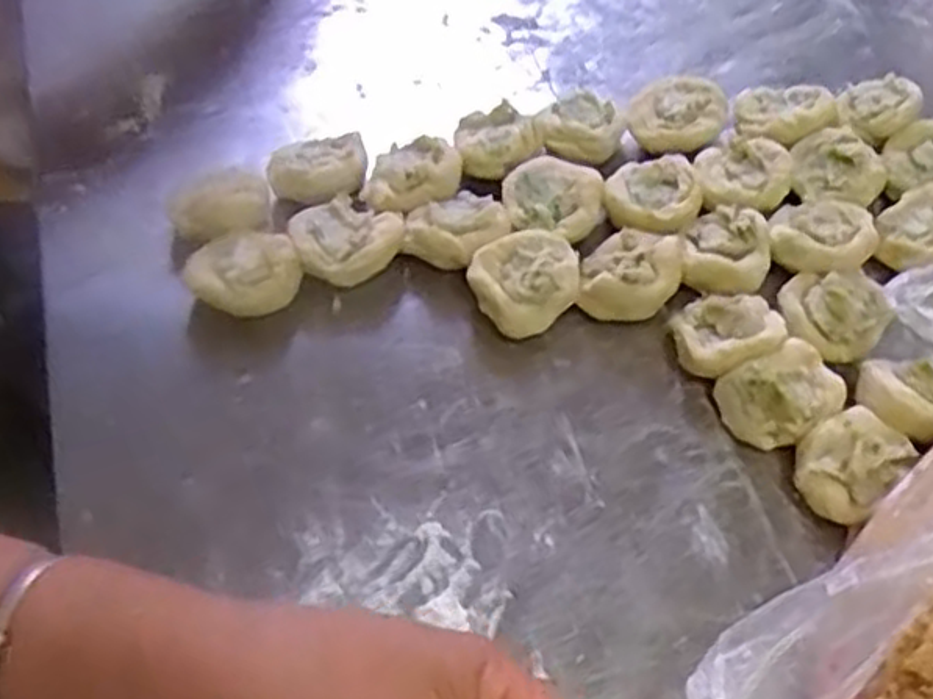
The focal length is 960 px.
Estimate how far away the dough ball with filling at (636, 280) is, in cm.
46.8
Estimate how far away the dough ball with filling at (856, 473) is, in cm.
42.1
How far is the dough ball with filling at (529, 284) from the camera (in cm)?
46.1
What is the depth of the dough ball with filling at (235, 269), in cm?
45.8
